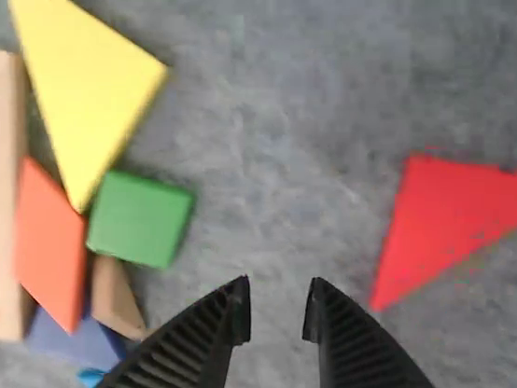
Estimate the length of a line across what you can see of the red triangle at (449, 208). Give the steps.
Actual span ≈ 4.8 cm
Edge pixels: (418, 155), (475, 250)
Span in pixels = sqrt((475 - 418)^2 + (250 - 155)^2) = 111 px
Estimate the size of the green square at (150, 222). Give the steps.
Actual span ≈ 3.8 cm
Edge pixels: (92, 207), (184, 232)
Span in pixels = sqrt((184 - 92)^2 + (232 - 207)^2) = 95 px
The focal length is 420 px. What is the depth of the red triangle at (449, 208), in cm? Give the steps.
Distance from the camera = focal length * actual span / span in pixels = 420 * 4.8 / 111 = 18.2 cm
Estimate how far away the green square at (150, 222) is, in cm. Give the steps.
Distance from the camera = focal length * actual span / span in pixels = 420 * 3.8 / 95 = 16.8 cm
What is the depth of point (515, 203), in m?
0.172
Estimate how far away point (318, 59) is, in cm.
16.3
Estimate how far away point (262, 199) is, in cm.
17.9
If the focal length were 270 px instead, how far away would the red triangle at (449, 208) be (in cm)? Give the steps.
Distance from the camera = focal length * actual span / span in pixels = 270 * 4.8 / 111 = 11.7 cm
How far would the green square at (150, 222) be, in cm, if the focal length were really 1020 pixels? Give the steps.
Distance from the camera = focal length * actual span / span in pixels = 1020 * 3.8 / 95 = 40.8 cm
